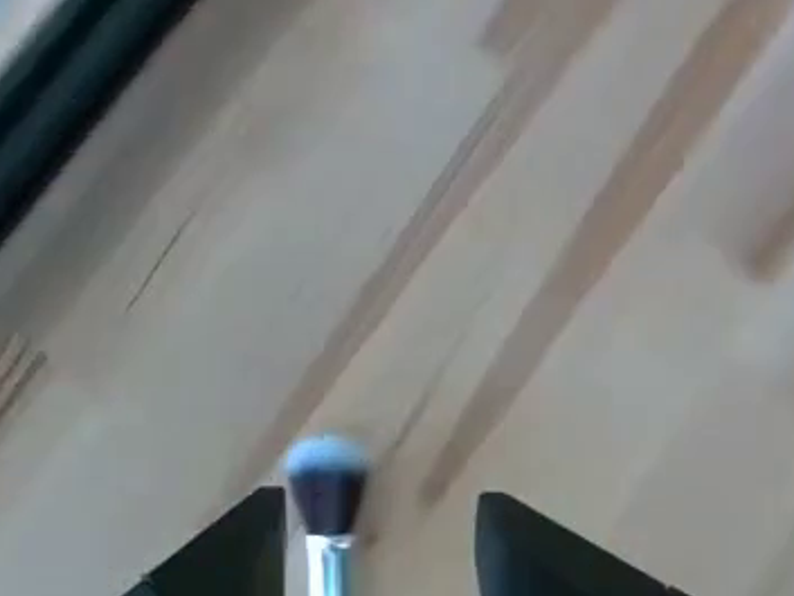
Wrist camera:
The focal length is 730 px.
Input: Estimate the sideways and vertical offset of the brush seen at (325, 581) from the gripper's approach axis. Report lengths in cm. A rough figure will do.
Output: Left by 1 cm, down by 5 cm.
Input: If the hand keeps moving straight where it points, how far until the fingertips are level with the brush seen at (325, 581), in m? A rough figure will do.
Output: 0.06 m.
